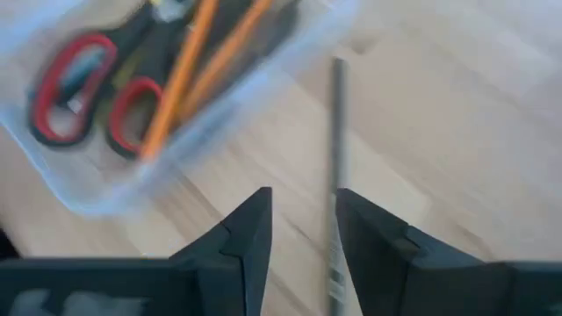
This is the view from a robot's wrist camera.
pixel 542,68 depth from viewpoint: 19.2 centimeters
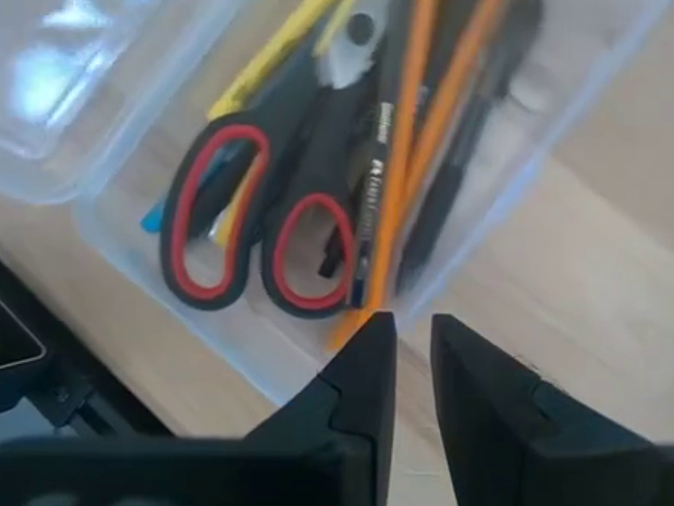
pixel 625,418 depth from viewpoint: 17.9 centimeters
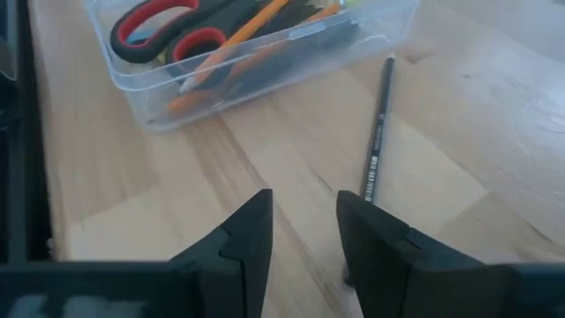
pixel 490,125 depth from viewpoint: 16.7 centimeters
